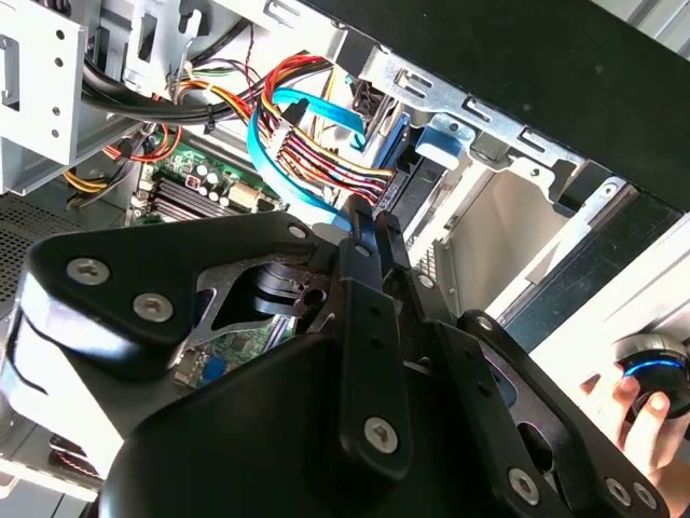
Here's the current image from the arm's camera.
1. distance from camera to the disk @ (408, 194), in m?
Looks like 0.179 metres.
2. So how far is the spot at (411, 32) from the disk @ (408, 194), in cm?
Close to 6.7 centimetres.
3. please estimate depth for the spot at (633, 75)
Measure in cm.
I'd say 12.5 centimetres.
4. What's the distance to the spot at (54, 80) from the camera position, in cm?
The depth is 16.1 centimetres.
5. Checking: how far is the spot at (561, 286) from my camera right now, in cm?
16.9 centimetres.
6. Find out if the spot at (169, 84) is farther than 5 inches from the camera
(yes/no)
yes
